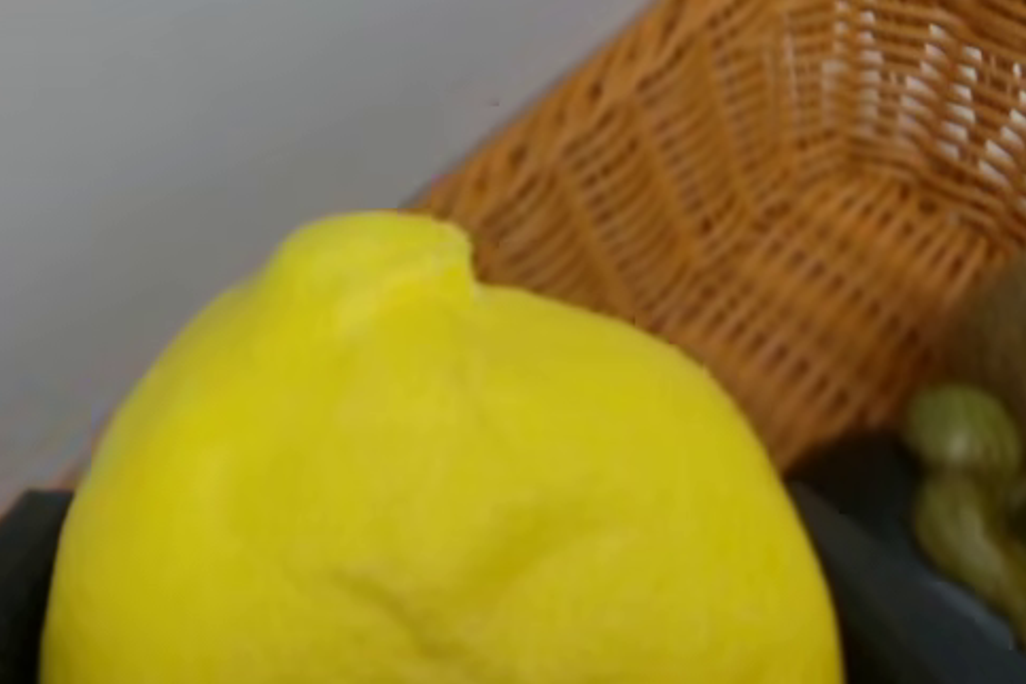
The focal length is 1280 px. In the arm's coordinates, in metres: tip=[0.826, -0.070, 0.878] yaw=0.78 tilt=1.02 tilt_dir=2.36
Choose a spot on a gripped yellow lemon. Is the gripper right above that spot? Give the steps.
Gripped yellow lemon: pixel (398, 489)
Where the gripper would land: (410, 529)
Error right in the image ~ -0.002 m
Error up in the image ~ -0.015 m, ignoring height (the point only appears above the landing spot because of the viewpoint)
Image right, in the arm's axes = (cos(yaw), sin(yaw)) = (cos(0.78), sin(0.78)) = (0.711, 0.703)
Image up, in the arm's axes = (-sin(yaw), cos(yaw)) = (-0.703, 0.711)
Move = error right * image right + error up * image up = -0.002 * (0.711, 0.703) + (-0.015) * (-0.703, 0.711) = (0.009, -0.012) m
New position = tip + move = (0.826, -0.070) + (0.009, -0.012) = (0.835, -0.082) m
Distance to move = sqrt(0.009**2 + (-0.012)**2) = 0.015 m
Lined up (within 0.02 m)? 0.015 < 0.02, so yes
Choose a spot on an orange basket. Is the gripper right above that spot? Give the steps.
Orange basket: pixel (776, 177)
Where the gripper would land: (410, 529)
Error right in the image ~ 0.089 m
Error up in the image ~ 0.133 m
Image right, in the arm's axes = (cos(yaw), sin(yaw)) = (cos(0.78), sin(0.78)) = (0.711, 0.703)
Image up, in the arm's axes = (-sin(yaw), cos(yaw)) = (-0.703, 0.711)
Move = error right * image right + error up * image up = 0.089 * (0.711, 0.703) + 0.133 * (-0.703, 0.711) = (-0.030, 0.157) m
New position = tip + move = (0.826, -0.070) + (-0.030, 0.157) = (0.796, 0.087) m
Distance to move = sqrt((-0.030)**2 + 0.157**2) = 0.160 m
Lined up (within 0.02 m)? 0.160 >= 0.02, so no
